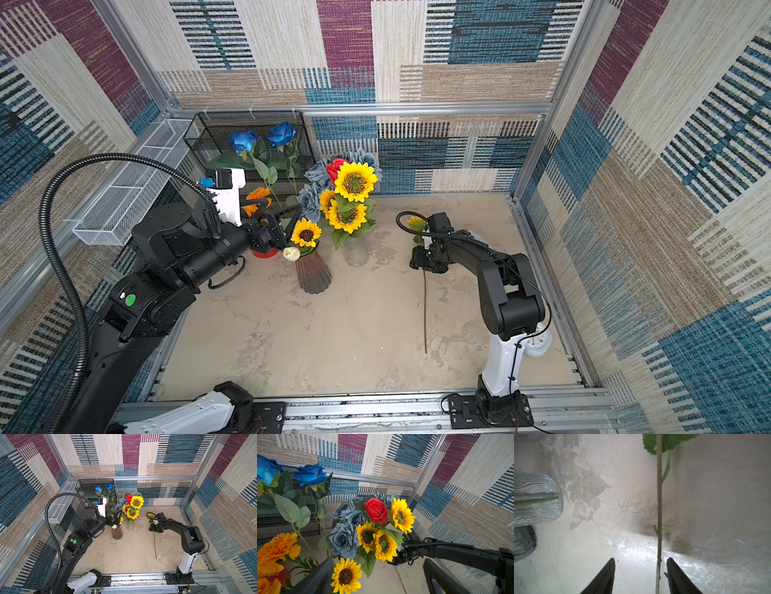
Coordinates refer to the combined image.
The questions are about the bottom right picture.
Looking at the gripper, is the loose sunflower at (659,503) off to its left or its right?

right

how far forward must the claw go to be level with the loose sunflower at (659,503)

37 millimetres

